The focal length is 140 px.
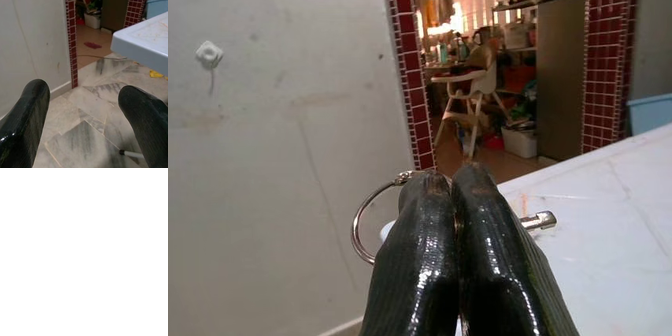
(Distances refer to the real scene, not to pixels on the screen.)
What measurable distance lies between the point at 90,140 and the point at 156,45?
76.6 centimetres

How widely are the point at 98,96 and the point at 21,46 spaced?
71.0 centimetres

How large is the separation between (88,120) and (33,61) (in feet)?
1.836

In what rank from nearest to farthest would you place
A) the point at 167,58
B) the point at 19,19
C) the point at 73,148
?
the point at 167,58, the point at 19,19, the point at 73,148

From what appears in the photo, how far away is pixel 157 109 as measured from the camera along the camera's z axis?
74 mm

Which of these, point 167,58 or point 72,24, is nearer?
point 167,58

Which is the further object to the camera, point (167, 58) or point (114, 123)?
point (114, 123)

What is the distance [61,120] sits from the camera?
3.374ft

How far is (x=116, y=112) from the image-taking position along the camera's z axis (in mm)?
1090

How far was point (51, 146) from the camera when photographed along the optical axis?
0.891m

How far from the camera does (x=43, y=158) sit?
2.738 feet

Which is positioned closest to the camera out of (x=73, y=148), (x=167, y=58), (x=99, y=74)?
(x=167, y=58)

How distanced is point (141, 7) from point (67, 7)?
875mm

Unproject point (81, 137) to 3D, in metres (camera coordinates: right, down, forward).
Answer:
(-0.016, 0.353, 0.936)

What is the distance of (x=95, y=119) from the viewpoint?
1.043 metres

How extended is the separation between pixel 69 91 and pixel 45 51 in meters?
0.447

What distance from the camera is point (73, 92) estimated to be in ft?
4.077

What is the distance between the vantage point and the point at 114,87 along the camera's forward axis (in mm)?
1291

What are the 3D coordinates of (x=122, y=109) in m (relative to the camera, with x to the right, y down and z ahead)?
(0.029, 0.019, 0.109)

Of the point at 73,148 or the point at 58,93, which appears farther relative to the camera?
the point at 58,93

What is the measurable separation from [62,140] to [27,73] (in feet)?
1.619

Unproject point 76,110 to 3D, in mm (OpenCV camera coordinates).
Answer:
(-62, 203, 1099)

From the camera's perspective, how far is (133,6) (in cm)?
143.4
